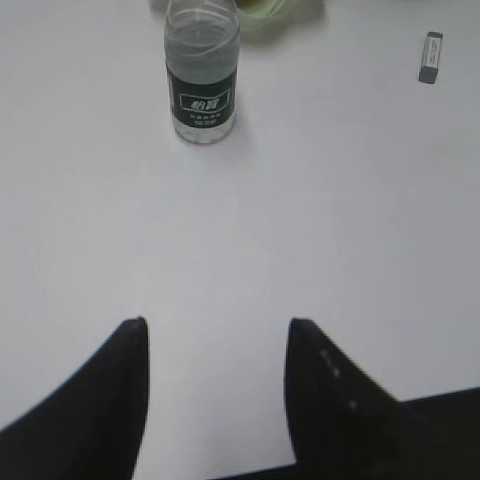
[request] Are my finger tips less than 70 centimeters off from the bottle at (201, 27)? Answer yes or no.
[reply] Yes.
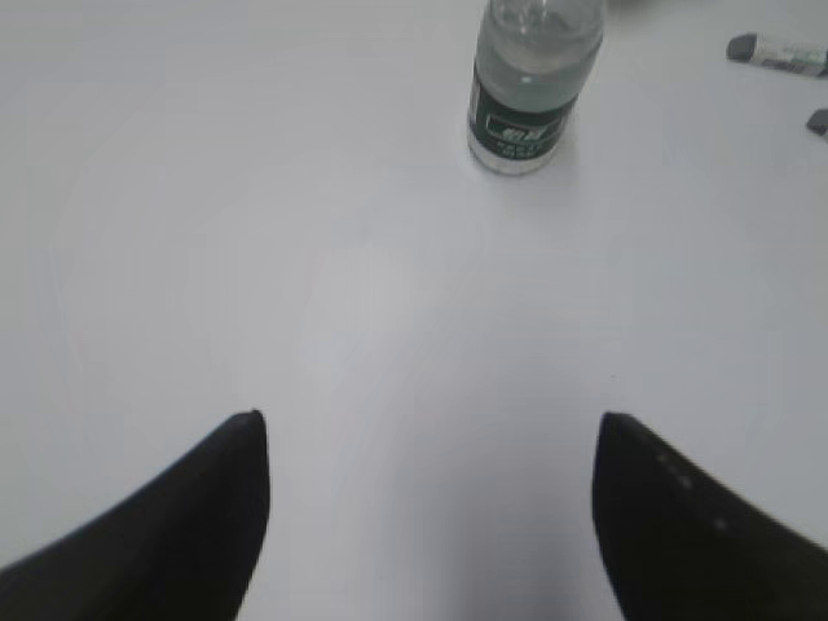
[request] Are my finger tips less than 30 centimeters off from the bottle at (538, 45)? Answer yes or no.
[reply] Yes.
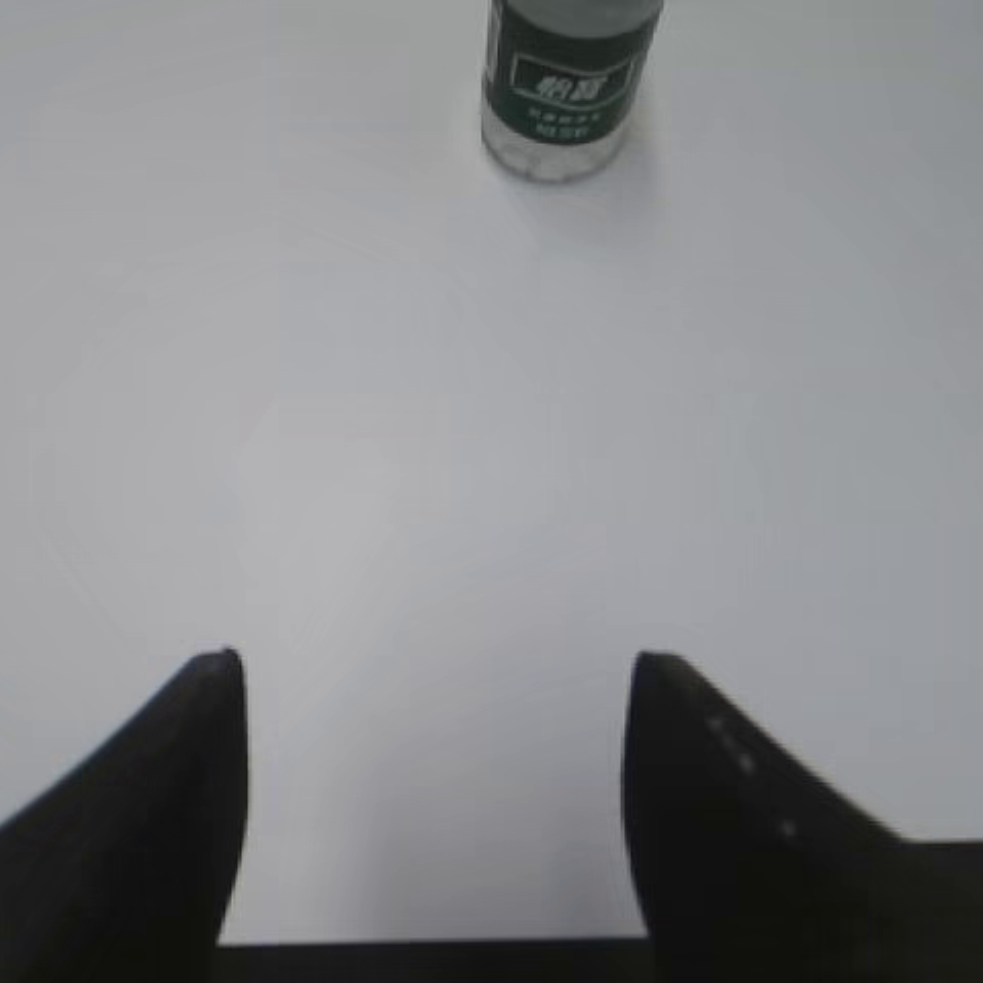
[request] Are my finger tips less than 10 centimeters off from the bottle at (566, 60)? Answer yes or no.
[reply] No.
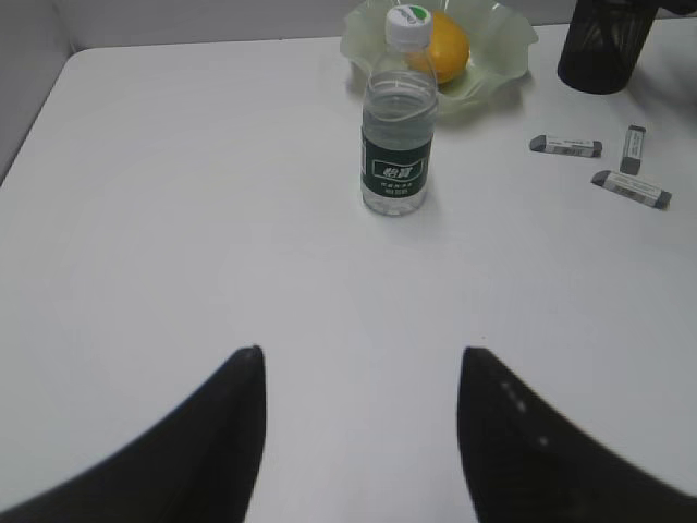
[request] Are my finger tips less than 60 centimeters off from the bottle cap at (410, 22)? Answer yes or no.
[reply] Yes.
